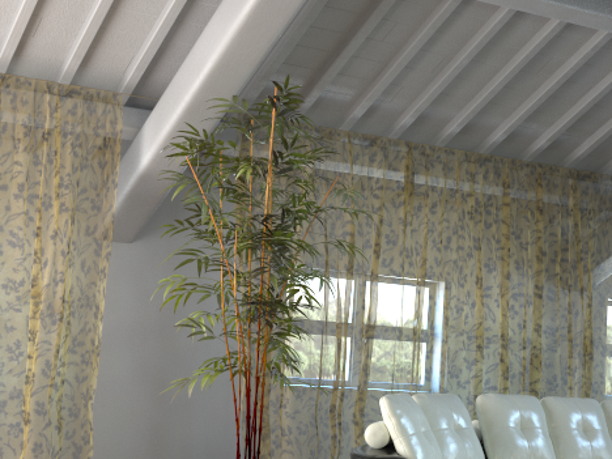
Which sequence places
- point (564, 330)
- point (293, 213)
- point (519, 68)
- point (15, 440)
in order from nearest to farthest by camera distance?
point (293, 213) → point (519, 68) → point (15, 440) → point (564, 330)

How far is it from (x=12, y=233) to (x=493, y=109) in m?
6.66

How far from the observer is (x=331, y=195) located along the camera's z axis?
13.2m

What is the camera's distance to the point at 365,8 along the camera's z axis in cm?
748

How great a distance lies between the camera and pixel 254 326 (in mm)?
12920

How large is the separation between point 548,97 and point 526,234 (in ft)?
18.5

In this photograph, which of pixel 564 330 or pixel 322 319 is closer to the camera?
pixel 322 319

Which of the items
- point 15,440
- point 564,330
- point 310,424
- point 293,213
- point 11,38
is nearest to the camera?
point 293,213

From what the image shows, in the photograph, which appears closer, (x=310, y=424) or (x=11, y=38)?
(x=11, y=38)

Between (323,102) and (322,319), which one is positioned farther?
(322,319)

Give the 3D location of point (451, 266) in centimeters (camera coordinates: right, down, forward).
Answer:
(169, 42, 1349)

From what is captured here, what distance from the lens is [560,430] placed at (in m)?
6.83

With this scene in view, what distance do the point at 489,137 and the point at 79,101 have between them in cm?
595

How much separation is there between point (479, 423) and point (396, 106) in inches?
109

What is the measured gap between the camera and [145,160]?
25.1 feet

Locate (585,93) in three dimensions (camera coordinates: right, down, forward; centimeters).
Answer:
(211, -103, 876)

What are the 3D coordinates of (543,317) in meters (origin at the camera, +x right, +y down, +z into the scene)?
(2.81, 1.03, 13.83)

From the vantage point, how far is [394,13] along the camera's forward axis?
7577 mm

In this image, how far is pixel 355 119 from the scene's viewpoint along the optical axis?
849 cm

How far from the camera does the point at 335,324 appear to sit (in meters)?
13.3

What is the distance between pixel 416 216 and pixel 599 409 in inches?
269

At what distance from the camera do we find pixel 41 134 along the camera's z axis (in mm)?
13501

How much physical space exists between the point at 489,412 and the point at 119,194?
9.83 feet
